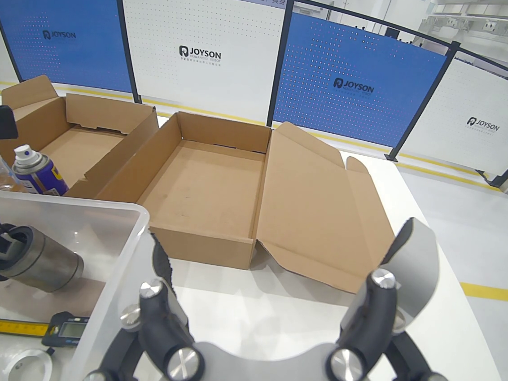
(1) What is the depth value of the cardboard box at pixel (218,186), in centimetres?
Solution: Maybe 41.6 centimetres.
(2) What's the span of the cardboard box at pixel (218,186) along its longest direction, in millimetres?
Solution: Around 483 millimetres, longest side.
